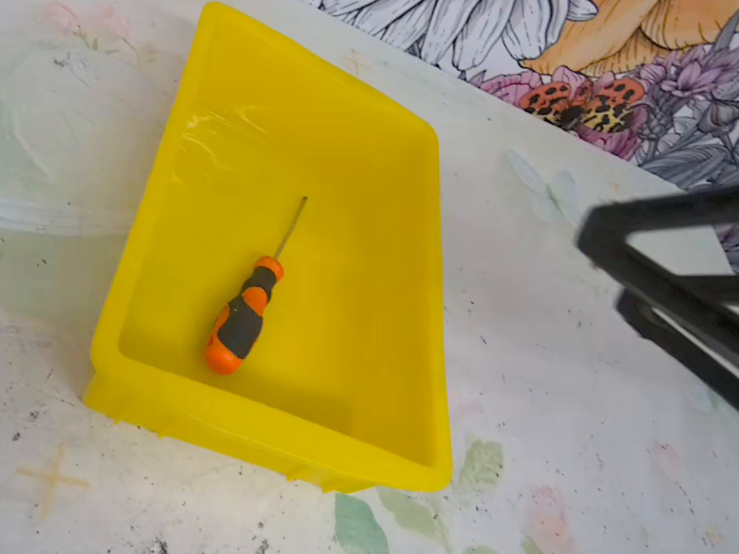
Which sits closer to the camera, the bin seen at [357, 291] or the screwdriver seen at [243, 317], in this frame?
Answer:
screwdriver
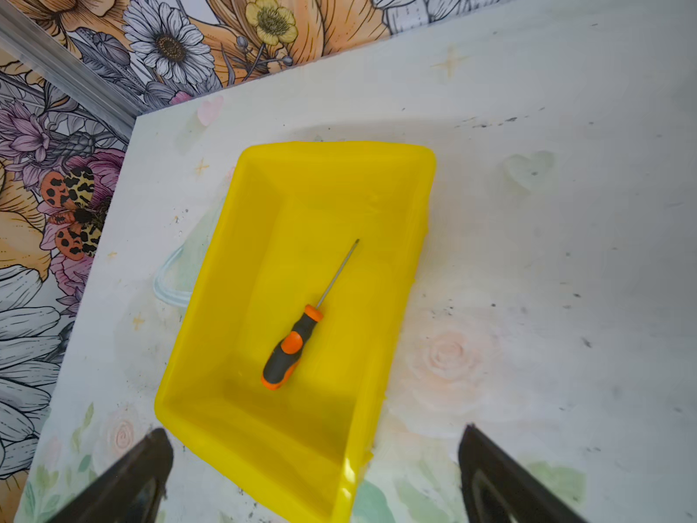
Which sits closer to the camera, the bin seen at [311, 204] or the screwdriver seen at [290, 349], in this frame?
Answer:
screwdriver
